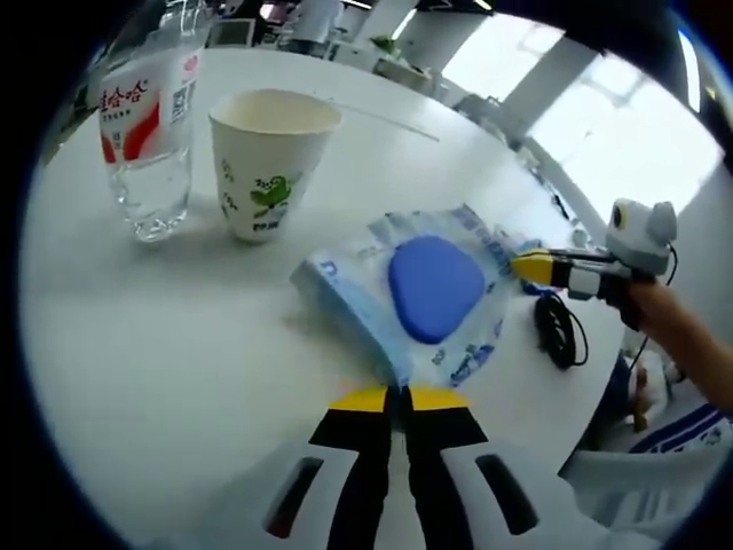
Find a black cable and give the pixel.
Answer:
[558, 332]

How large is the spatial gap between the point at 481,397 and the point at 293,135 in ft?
0.647

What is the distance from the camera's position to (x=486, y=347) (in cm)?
17.9

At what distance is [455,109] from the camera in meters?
2.196

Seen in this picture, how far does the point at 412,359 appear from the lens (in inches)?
5.53

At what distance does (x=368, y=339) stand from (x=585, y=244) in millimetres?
938

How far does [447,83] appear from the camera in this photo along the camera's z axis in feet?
9.552

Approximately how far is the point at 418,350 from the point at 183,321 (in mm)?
139

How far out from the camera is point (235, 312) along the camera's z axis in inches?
4.38

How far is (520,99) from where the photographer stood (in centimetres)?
200.7

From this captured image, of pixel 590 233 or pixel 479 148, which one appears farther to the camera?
pixel 590 233

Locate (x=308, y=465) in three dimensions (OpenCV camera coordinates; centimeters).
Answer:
(-2.3, 5.3, 5.3)

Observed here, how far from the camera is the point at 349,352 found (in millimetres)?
132

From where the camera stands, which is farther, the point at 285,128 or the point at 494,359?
the point at 494,359

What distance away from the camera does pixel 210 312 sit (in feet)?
0.340

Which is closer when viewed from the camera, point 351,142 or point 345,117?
point 351,142

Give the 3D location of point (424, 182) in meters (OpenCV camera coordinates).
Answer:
(0.044, -0.125, 0.287)

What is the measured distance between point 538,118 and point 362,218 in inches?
118.01

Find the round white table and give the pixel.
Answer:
(172,344)

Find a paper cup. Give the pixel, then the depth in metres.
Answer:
(269, 160), 0.088 metres

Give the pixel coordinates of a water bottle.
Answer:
(149, 126)

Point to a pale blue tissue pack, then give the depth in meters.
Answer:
[353,307], 0.132 meters
